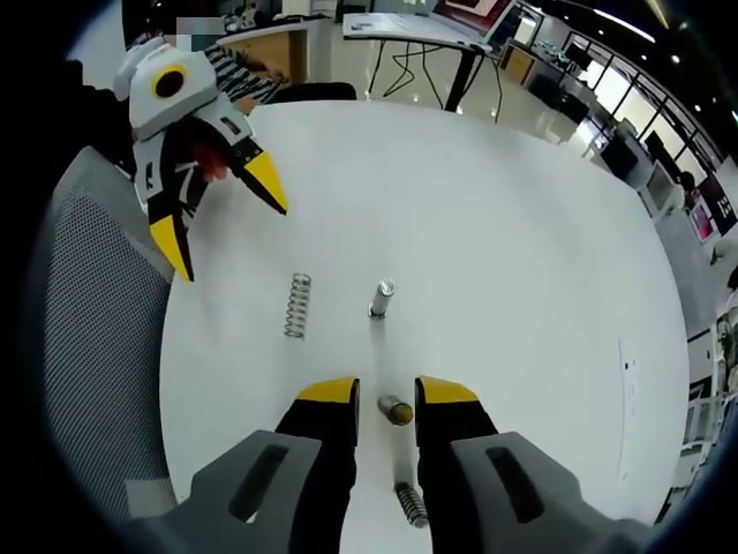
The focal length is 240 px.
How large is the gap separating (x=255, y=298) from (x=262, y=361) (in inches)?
2.25

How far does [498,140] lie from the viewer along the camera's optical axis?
35.8cm

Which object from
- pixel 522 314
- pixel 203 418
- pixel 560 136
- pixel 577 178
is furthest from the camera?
pixel 560 136

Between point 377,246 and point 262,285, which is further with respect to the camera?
point 377,246

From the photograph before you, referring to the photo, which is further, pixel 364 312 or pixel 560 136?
pixel 560 136

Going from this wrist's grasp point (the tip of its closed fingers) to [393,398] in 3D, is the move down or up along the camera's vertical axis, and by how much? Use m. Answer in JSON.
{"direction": "down", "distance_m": 0.036}

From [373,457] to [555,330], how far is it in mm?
226

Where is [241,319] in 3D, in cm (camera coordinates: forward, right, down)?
(18.9, -12.1, 4.1)

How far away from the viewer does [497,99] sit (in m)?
2.168

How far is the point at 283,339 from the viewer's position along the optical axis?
0.187 meters

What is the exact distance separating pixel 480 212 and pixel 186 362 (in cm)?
35.5

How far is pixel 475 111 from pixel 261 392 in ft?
8.570

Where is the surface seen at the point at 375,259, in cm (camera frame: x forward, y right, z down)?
(22.8, -0.3, -1.3)

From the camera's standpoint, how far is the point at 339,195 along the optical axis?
257 mm

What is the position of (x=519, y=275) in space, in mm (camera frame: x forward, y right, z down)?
(240, 157, 2)

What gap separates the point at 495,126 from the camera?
38.0 cm

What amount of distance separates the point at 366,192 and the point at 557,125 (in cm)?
387.8

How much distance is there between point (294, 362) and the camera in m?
0.180

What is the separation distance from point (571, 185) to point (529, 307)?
1.062 feet

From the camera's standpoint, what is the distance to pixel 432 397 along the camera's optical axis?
0.084 m

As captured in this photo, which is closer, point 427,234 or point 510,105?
point 427,234

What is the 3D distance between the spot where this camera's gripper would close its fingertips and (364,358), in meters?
0.065

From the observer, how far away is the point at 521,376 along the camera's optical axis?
19.1 cm

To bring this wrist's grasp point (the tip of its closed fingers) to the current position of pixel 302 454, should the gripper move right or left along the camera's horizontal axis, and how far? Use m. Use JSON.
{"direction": "left", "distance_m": 0.025}

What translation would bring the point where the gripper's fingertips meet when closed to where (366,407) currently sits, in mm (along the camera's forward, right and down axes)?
(45, -14, 44)

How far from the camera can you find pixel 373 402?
0.173 meters

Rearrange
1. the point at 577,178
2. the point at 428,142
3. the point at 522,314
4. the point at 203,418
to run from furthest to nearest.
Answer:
the point at 577,178 → the point at 428,142 → the point at 522,314 → the point at 203,418
